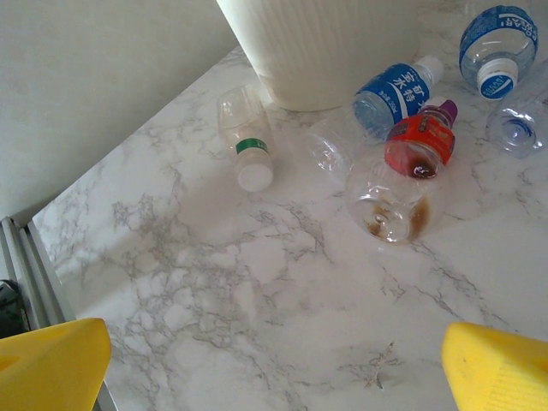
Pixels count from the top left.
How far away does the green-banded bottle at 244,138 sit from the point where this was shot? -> about 38.8 centimetres
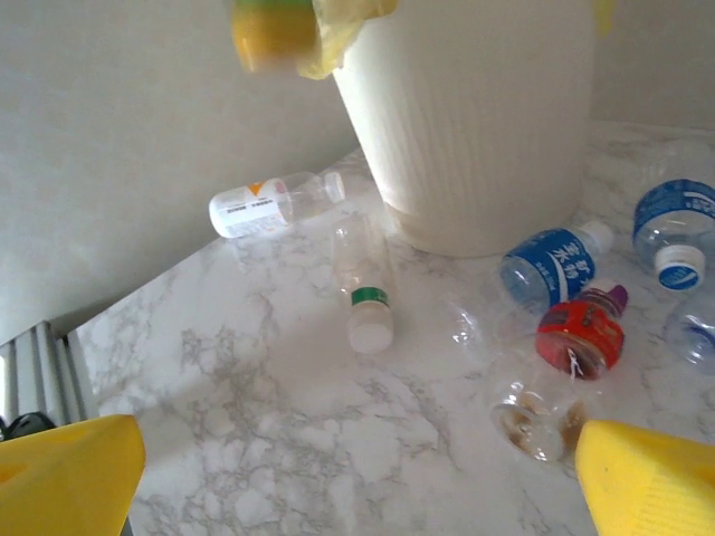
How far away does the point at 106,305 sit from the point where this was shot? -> about 68.7 centimetres
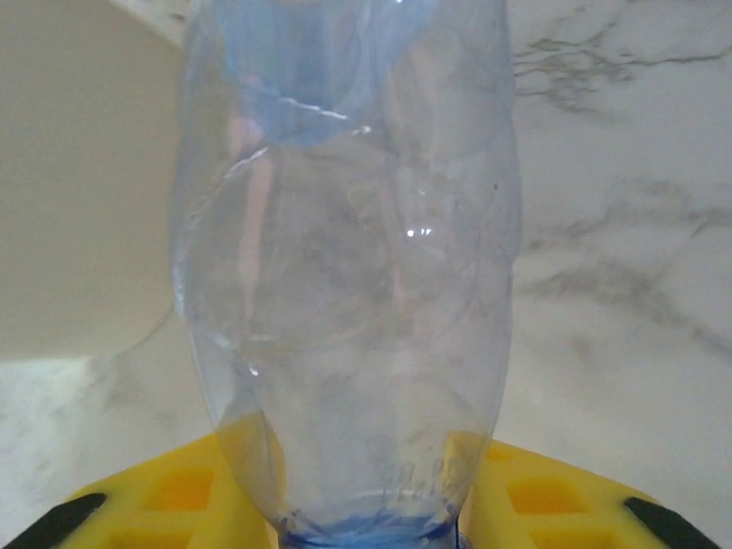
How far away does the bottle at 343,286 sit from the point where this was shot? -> about 18.3 centimetres
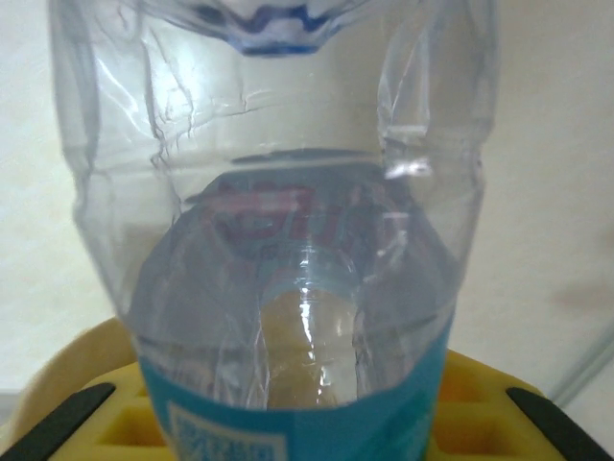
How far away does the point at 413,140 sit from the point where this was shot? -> about 46.8 centimetres
